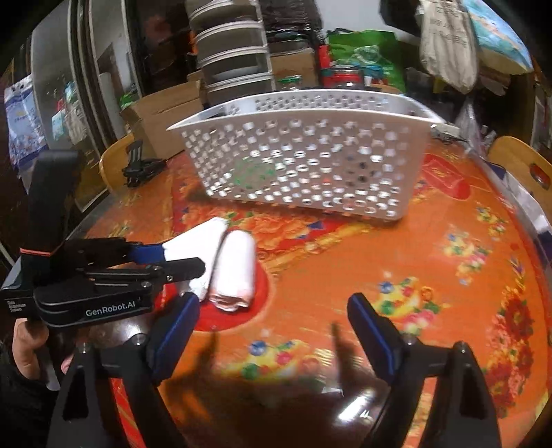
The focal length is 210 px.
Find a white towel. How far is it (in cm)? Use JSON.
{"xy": [233, 285], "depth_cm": 15.7}
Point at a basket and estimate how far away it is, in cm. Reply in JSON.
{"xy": [344, 151], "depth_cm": 16.4}
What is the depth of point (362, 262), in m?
0.18
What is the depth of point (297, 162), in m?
0.19
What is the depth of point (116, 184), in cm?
52.5
